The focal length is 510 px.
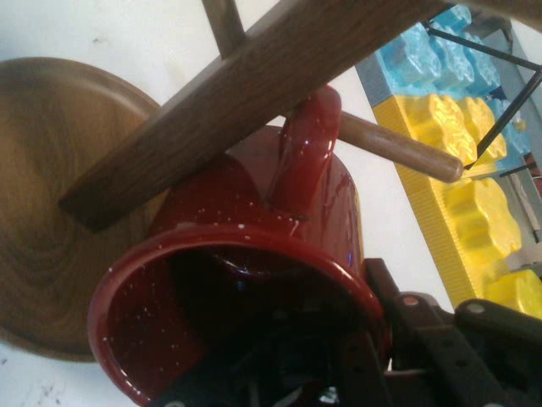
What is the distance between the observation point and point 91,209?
0.242 m

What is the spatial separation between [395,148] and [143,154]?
0.098 meters

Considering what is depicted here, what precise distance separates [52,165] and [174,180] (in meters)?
0.083

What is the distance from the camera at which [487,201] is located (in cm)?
80.6

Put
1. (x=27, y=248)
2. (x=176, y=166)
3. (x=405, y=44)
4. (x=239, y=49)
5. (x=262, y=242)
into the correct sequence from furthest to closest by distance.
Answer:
(x=405, y=44) → (x=27, y=248) → (x=176, y=166) → (x=239, y=49) → (x=262, y=242)

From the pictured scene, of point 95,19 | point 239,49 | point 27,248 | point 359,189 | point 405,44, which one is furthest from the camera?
point 405,44

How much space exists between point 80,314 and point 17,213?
5.4 cm

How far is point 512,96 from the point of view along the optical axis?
1.252 metres

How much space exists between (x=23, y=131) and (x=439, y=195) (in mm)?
685

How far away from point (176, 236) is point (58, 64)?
183 millimetres

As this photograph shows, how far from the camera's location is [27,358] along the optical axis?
0.227 metres

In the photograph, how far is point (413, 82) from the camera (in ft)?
2.985

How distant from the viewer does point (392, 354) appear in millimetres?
140

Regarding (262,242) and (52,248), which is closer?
(262,242)

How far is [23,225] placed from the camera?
0.773 ft

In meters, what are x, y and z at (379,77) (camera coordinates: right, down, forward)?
(0.183, -0.213, 0.872)

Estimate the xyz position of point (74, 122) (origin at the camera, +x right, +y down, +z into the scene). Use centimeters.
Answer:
(-10.4, -4.2, 27.3)

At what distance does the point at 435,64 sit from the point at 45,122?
817 mm

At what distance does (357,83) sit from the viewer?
0.544 metres

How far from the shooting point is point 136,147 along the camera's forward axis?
20.5cm

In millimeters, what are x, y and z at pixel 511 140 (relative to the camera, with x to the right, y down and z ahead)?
(495, -129, 1066)

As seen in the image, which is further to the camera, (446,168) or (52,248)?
(52,248)

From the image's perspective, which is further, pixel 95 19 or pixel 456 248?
pixel 456 248
